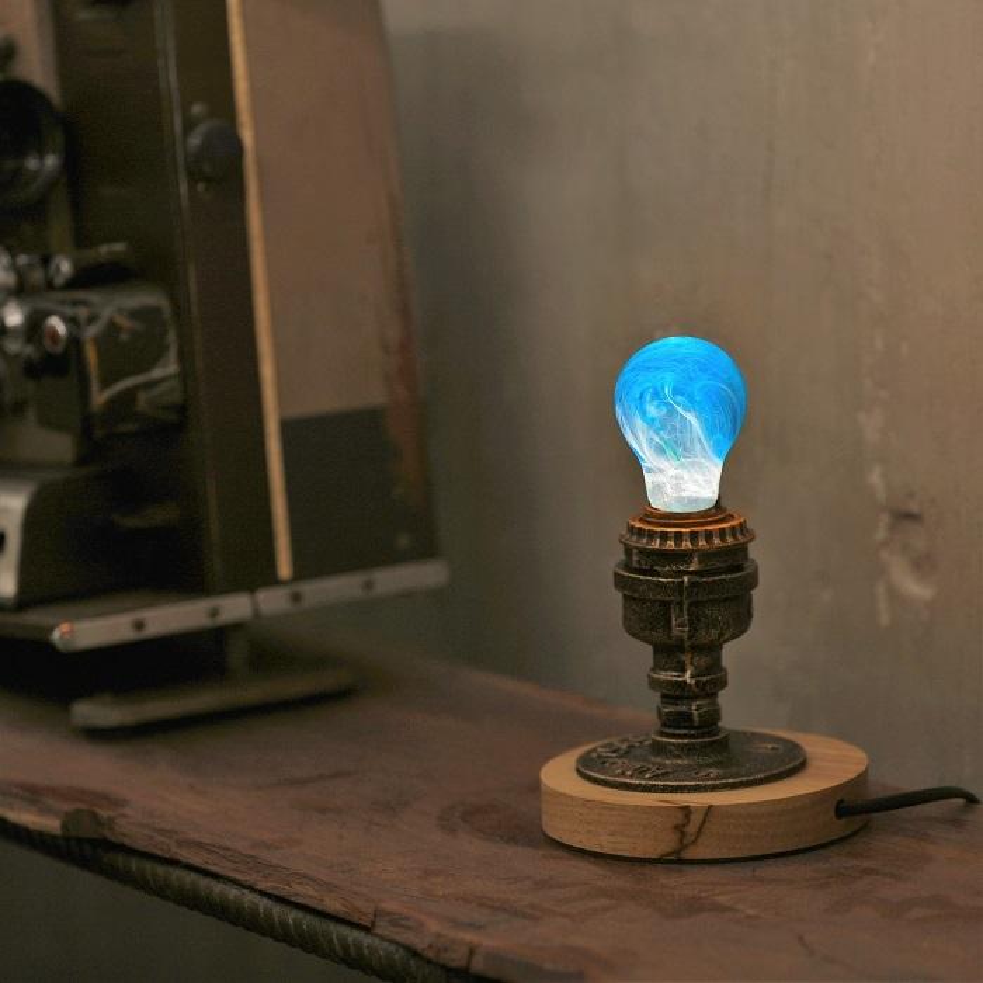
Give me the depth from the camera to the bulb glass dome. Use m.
1.35

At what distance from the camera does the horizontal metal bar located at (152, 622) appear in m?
1.65

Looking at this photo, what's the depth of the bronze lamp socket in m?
1.37

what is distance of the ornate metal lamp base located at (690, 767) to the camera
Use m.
1.37

